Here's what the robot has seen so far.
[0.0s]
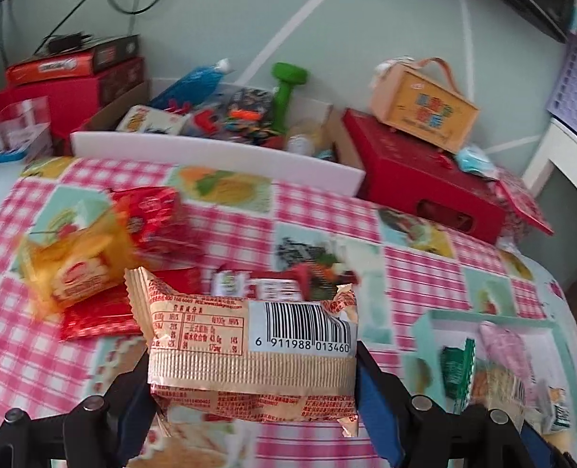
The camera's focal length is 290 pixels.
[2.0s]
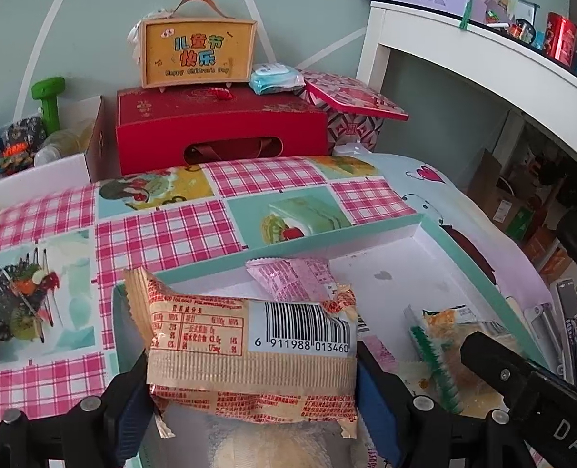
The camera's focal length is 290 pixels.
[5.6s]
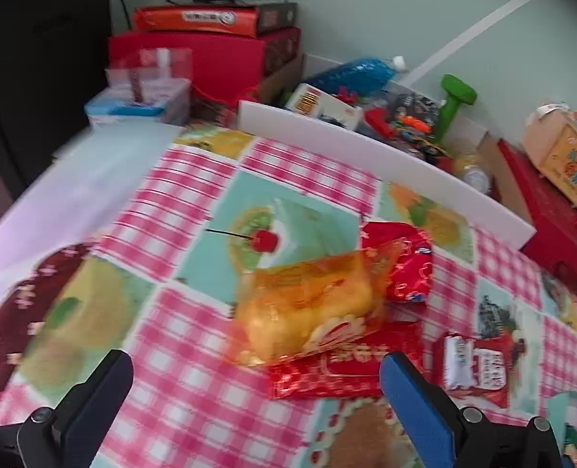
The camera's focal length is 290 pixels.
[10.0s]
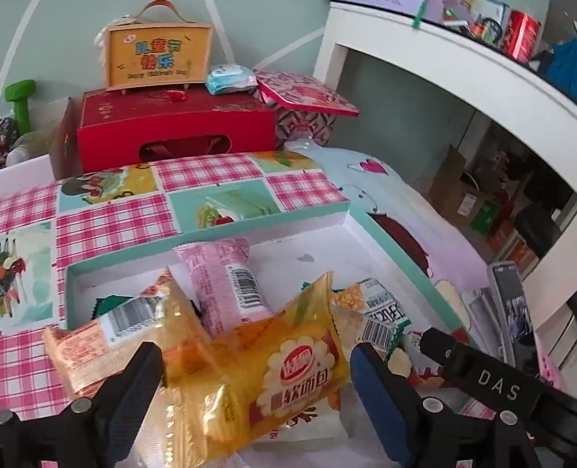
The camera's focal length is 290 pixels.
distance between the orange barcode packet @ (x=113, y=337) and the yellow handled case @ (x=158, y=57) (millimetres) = 530
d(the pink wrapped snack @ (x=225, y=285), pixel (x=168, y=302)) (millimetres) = 51
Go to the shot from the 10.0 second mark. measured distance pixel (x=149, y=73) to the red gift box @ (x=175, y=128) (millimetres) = 176
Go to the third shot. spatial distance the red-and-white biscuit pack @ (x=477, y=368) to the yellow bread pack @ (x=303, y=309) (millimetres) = 150
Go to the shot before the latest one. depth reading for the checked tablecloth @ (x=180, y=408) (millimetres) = 143
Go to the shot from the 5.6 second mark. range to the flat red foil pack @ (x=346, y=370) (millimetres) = 169
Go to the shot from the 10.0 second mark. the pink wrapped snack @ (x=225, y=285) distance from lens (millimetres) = 190
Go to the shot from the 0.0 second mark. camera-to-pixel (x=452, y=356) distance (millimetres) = 218
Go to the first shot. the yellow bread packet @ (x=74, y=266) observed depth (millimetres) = 155
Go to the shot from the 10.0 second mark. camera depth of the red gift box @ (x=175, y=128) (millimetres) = 412
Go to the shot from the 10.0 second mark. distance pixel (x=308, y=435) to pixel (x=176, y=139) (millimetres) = 429
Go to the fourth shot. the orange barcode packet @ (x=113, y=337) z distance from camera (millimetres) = 123
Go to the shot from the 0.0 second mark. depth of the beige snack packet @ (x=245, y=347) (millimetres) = 85
